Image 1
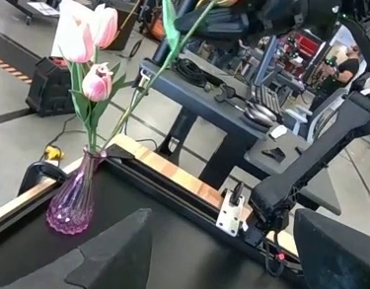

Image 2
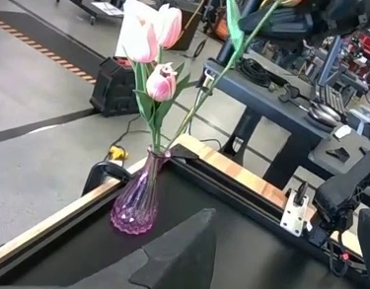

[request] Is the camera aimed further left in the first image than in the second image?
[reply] no
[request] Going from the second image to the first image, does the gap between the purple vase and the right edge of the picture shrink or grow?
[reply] grow
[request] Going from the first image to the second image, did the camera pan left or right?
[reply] left
